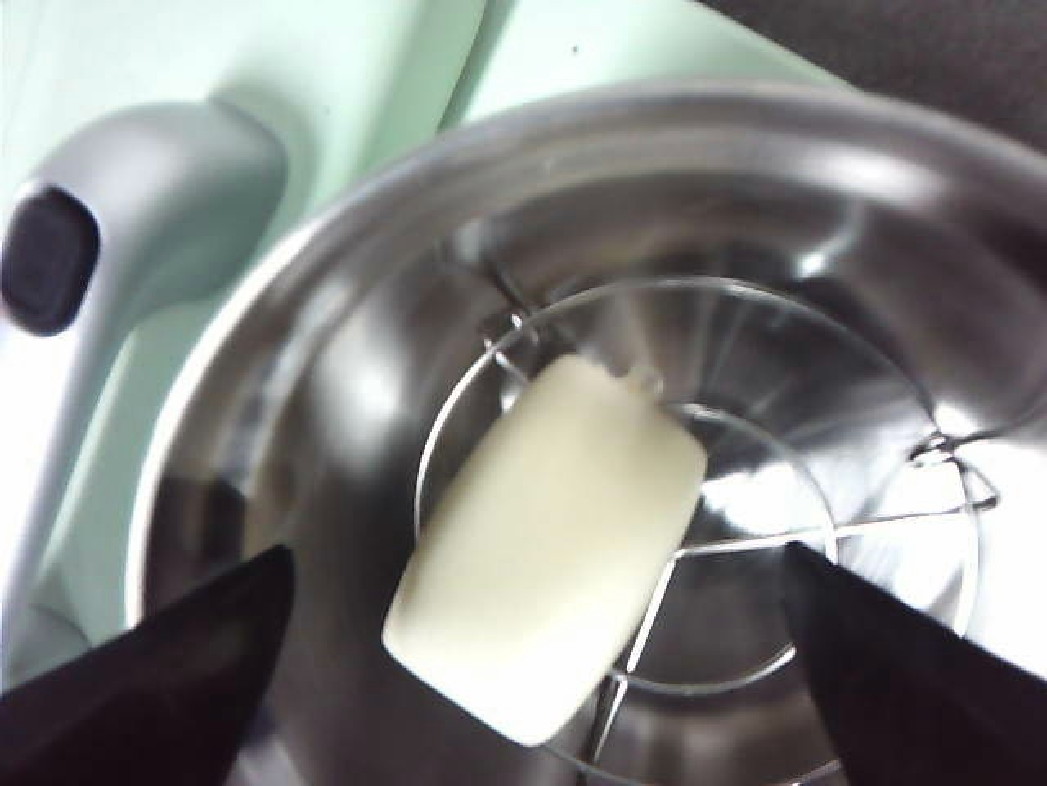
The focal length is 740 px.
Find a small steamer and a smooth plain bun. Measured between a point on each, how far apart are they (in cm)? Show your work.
Small steamer: pixel (687, 138), depth ≈ 10.1 cm
Smooth plain bun: pixel (547, 541), depth ≈ 11.2 cm
Offset in the image plane ≈ 6.0 cm
Depth offset = 11.2 − 10.1 = 1.1 cm
Straight-line distance = √(offset in the image plane² + depth offset²) = √(6.0² + 1.1²) = 6.1 cm
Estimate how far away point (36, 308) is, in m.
0.117
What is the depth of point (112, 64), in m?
0.155
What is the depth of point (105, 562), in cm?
16.7
